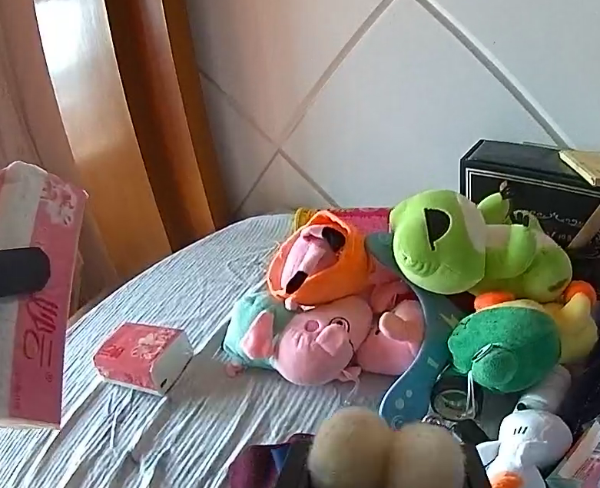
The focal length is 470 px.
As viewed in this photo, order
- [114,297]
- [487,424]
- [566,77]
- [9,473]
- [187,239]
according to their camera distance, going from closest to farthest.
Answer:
1. [487,424]
2. [9,473]
3. [566,77]
4. [114,297]
5. [187,239]

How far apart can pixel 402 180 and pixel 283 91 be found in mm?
291

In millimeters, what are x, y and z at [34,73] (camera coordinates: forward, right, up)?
(1399, -940, 633)

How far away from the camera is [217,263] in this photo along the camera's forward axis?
86.3 cm

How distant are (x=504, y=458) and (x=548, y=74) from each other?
56.0 centimetres

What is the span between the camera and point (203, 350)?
652 mm

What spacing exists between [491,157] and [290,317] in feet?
1.165

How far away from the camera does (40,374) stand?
0.177 metres

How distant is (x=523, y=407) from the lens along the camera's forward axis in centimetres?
41.2

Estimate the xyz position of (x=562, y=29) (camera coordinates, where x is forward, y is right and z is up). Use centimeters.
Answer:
(56.2, 35.6, 33.2)

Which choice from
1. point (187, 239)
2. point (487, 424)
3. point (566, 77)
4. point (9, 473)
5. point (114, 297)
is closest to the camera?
point (487, 424)

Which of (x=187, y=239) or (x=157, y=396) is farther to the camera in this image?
(x=187, y=239)

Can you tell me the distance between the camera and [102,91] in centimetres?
94.2

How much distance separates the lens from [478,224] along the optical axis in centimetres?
46.3

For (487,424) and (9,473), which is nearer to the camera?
(487,424)

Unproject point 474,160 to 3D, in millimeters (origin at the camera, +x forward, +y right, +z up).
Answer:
(626, 237, 124)

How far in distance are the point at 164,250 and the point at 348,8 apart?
67.3 centimetres

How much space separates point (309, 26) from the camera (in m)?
0.796

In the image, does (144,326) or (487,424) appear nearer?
(487,424)

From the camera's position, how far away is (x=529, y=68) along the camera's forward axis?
0.620 m

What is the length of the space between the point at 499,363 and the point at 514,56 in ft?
1.600

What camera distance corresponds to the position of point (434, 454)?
0.089m

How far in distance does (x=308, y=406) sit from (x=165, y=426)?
7.18 inches
